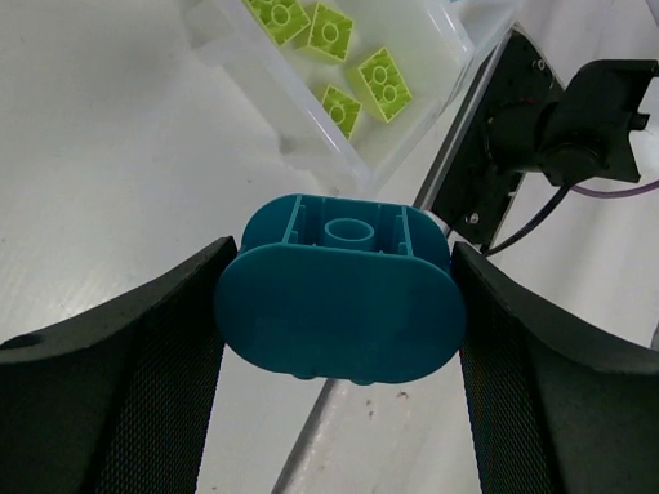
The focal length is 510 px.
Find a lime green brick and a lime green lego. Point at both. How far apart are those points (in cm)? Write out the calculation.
Lime green brick: at (326, 41), depth ≈ 34.0 cm
Lime green lego: at (378, 81), depth ≈ 37.3 cm
Gap in the image plane ≈ 4.1 cm
Depth gap = 37.3 − 34.0 = 3.3 cm
Straight-line distance = √(gap in the image plane² + depth gap²) = √(4.1² + 3.3²) = 5.3 cm
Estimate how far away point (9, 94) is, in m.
0.259
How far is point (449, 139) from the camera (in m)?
0.448
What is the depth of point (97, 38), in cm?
28.1
